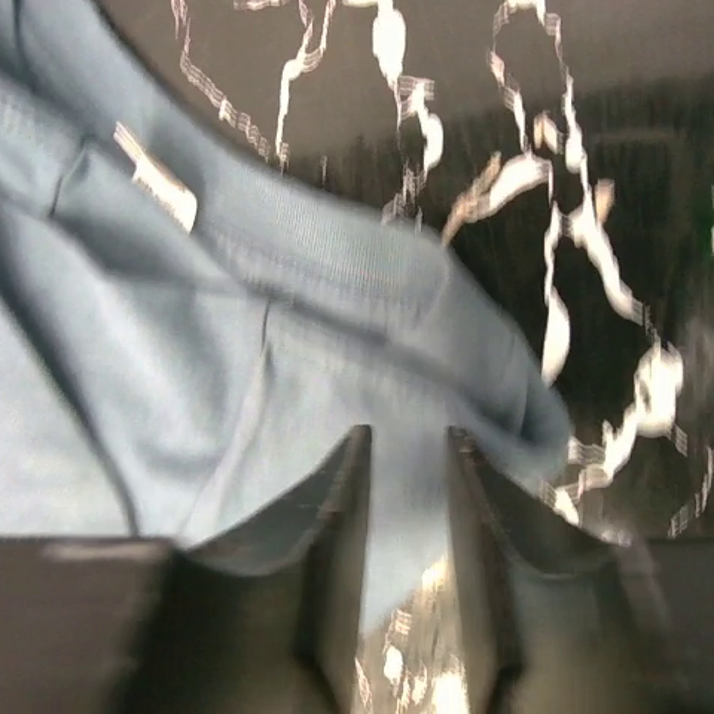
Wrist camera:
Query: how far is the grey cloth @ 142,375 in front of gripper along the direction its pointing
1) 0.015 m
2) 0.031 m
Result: 2
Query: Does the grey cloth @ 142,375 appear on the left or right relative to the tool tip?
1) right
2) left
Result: 2
